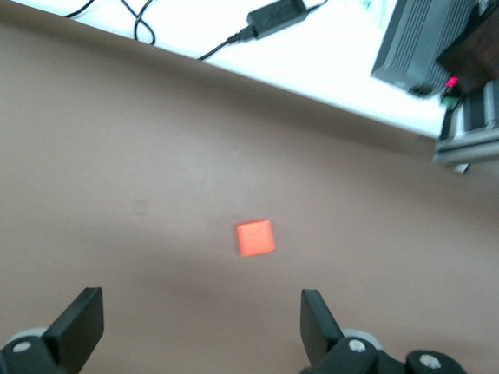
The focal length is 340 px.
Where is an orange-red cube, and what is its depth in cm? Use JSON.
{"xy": [254, 238], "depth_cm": 54.1}
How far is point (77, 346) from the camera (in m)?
0.124
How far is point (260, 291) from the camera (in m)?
0.582
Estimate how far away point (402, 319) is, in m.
0.597
